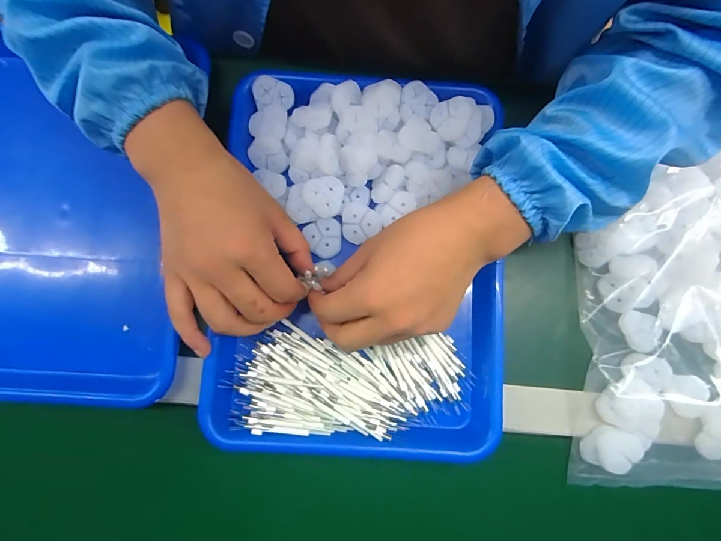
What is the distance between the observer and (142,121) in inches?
10.37

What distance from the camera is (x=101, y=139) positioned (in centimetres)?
28.4

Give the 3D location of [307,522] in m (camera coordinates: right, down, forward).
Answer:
(-0.102, 0.481, 0.729)

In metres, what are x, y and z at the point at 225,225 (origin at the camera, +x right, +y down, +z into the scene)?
(-0.092, -0.031, 0.259)

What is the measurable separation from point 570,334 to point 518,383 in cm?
6.4

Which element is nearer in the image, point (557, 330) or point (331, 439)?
point (331, 439)

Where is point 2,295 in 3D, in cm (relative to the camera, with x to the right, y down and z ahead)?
(-32.1, 2.2, 34.0)

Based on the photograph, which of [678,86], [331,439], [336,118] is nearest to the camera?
[678,86]

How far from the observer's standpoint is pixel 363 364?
0.335 m

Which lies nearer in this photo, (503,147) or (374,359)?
(503,147)

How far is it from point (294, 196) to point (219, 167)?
81 mm

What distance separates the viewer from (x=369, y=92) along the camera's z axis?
0.342m

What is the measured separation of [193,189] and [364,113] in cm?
16.4

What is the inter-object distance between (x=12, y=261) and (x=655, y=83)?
525 millimetres

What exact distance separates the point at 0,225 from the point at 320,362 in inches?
12.56

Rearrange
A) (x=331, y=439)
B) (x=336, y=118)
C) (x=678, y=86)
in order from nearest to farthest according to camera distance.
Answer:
(x=678, y=86), (x=331, y=439), (x=336, y=118)

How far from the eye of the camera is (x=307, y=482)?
0.771 m

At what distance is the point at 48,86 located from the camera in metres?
0.277

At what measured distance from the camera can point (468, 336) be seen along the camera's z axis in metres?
0.344

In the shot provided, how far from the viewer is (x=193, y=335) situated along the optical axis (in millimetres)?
287

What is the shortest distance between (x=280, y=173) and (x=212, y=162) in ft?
0.300

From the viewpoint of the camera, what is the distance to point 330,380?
33.0 cm
